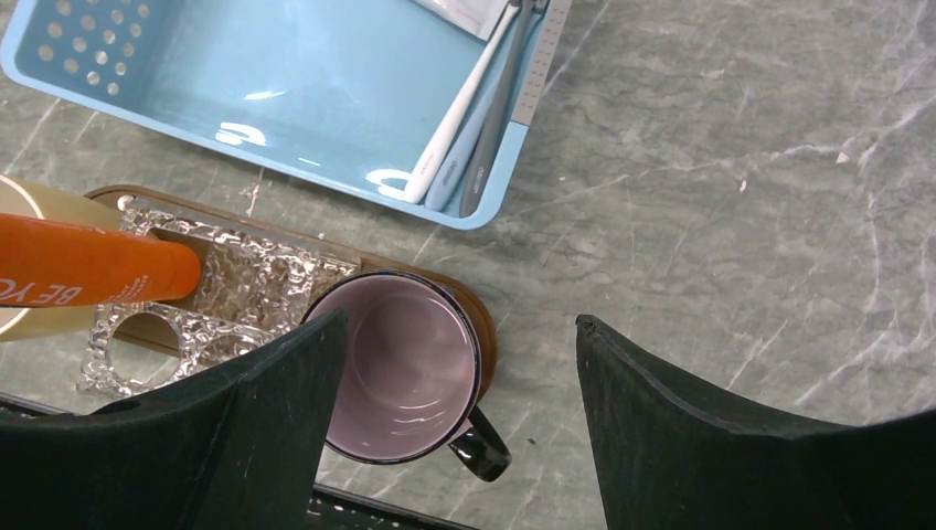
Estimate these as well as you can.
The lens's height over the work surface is 33.8 cm.
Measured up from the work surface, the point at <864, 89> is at 0.0 cm.
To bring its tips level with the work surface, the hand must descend 18.8 cm.
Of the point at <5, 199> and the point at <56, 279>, the point at <56, 279> is higher.
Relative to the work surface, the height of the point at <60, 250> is 18.0 cm.
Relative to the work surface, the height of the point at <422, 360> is 3.4 cm.
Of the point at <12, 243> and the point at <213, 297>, the point at <213, 297> is lower.
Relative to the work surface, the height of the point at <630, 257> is 0.0 cm.
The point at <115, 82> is 2.5 cm above the work surface.
